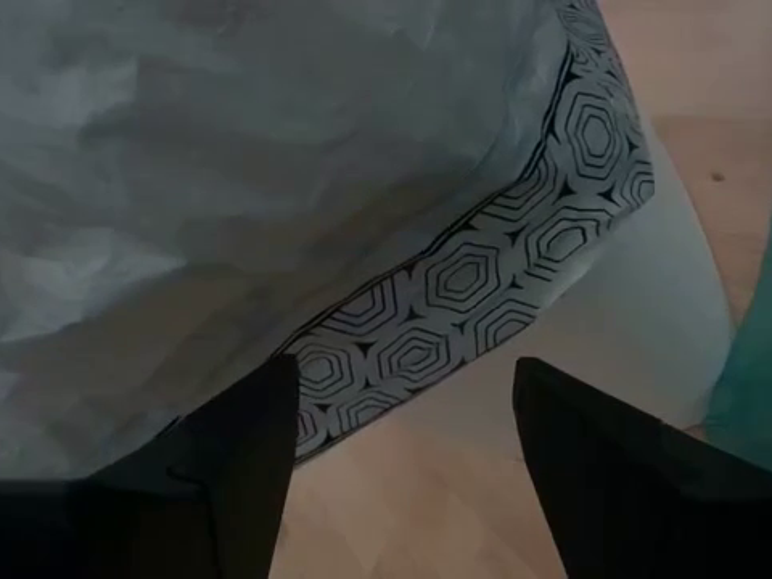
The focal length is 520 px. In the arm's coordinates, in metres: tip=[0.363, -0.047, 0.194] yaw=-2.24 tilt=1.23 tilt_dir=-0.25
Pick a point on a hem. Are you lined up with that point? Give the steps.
Hem: at (476, 306)
Where the gripper would land if lowered vertically: (400, 380)
Gap right in the picture: about 0.019 m
Gap up in the picture: about 0.010 m
Picture right, in the arm's axes = (cos(yaw), sin(yaw)) = (cos(-2.24), sin(-2.24)) = (-0.620, -0.784)
Picture up, in the arm's axes = (-sin(yaw), cos(yaw)) = (0.784, -0.620)
Move = gap right * picture right + gap up * picture up = 0.019 * (-0.620, -0.784) + 0.010 * (0.784, -0.620) = (-0.004, -0.021) m
Target = tip + move = (0.363, -0.047) + (-0.004, -0.021) = (0.359, -0.068) m
Distance to move = sqrt((-0.004)^2 + (-0.021)^2) = 0.021 m
Lined up (within 0.02 m)? 0.021 >= 0.02, so no
